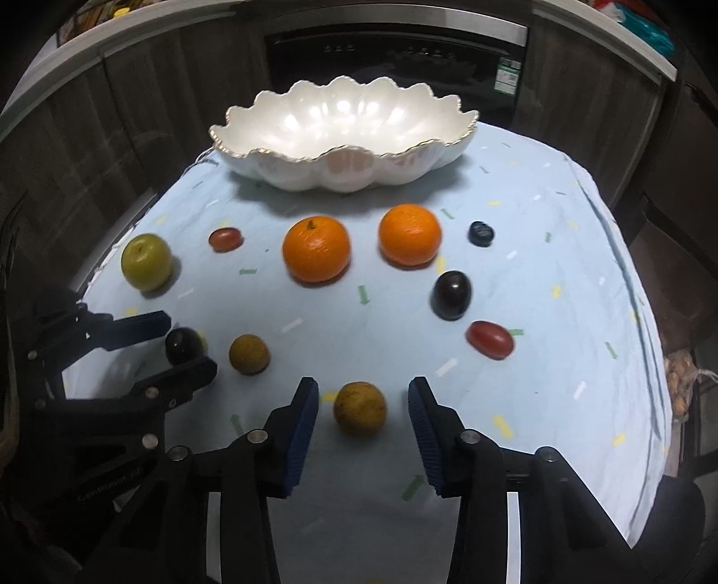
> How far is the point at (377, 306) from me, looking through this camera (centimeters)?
17.3
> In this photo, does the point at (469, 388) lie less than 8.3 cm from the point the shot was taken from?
Nope
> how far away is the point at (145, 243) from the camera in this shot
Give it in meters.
0.163
